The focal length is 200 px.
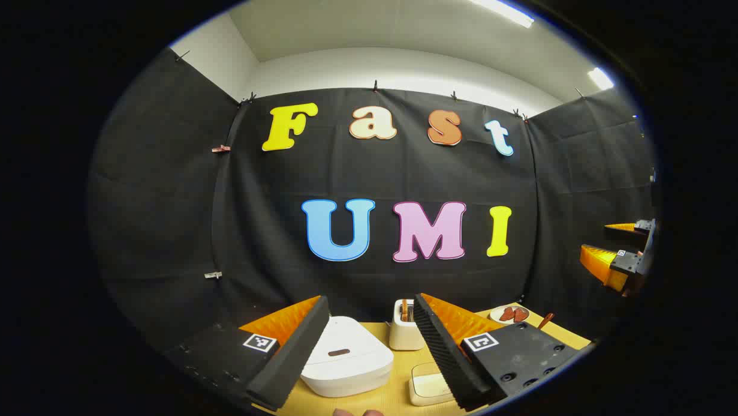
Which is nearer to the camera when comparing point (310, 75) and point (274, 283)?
point (274, 283)

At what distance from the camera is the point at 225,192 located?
31.06 inches

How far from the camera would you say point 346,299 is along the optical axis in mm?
795

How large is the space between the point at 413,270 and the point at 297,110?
109.8 centimetres

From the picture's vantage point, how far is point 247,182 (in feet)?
2.68

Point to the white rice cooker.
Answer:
[342,356]

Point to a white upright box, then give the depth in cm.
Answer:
(405, 329), 47.2 cm

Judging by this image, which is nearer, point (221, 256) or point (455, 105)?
point (221, 256)

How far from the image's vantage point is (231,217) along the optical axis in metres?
0.79

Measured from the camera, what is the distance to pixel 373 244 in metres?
0.82

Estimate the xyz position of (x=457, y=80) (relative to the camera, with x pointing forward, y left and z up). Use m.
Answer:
(0.924, -0.601, 0.991)

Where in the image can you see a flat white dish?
[429,386]

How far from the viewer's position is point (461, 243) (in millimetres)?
791

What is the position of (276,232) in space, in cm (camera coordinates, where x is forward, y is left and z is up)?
(80.9, 43.3, -12.9)

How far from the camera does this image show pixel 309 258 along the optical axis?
0.80m

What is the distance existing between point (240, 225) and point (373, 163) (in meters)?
0.75

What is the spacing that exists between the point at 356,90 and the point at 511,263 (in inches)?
51.96

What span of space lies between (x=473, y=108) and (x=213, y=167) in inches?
59.69

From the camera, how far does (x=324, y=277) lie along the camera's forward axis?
0.80 meters
